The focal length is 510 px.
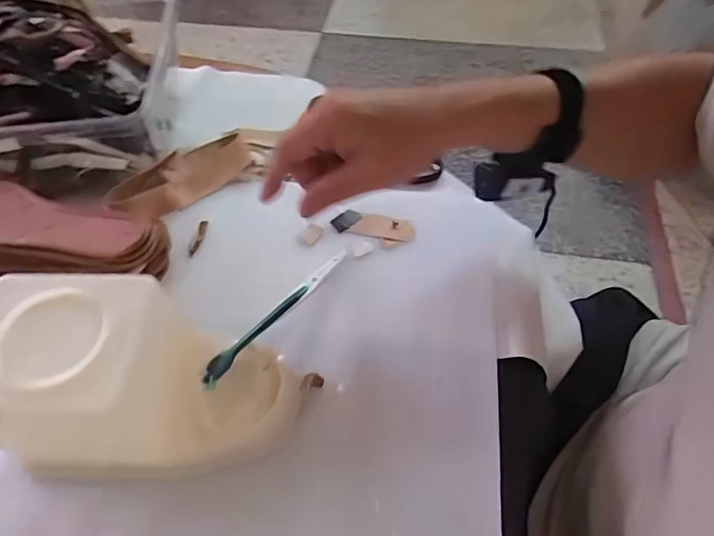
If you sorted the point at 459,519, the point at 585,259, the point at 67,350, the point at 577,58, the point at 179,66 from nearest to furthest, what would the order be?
the point at 67,350 < the point at 459,519 < the point at 179,66 < the point at 585,259 < the point at 577,58

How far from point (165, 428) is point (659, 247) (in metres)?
1.393

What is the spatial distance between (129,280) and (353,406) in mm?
205

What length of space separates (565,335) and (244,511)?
0.326 metres

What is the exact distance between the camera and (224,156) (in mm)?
547

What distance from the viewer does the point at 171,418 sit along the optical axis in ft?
1.105

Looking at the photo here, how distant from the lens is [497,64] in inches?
71.33

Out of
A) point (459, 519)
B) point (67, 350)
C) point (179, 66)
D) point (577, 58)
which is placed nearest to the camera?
point (67, 350)

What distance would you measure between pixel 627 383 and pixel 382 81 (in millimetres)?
1514

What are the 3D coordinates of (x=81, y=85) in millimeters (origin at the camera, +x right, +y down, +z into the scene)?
(-287, -190, 531)

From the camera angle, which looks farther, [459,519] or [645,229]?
[645,229]

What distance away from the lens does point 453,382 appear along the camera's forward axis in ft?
1.428

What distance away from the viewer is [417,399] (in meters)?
0.435

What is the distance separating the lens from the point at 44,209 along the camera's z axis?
0.462 m

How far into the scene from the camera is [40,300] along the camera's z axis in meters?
0.325

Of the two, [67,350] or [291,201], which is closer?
[67,350]

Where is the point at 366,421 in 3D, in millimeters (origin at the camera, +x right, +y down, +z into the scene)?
(8, 130, 432)

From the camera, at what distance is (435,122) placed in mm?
369

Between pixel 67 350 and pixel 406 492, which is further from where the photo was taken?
pixel 406 492

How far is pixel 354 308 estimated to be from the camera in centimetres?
43.7

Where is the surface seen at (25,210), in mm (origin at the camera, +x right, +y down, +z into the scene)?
(-300, -52, 459)

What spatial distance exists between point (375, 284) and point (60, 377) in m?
0.254

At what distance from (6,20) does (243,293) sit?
1.241 feet
